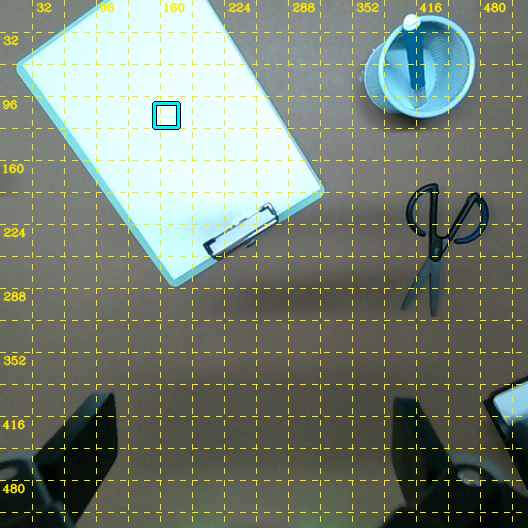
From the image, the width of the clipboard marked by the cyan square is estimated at 22.1 centimetres.
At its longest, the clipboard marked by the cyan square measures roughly 30.9 centimetres.
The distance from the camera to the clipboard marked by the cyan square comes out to 53.5 centimetres.
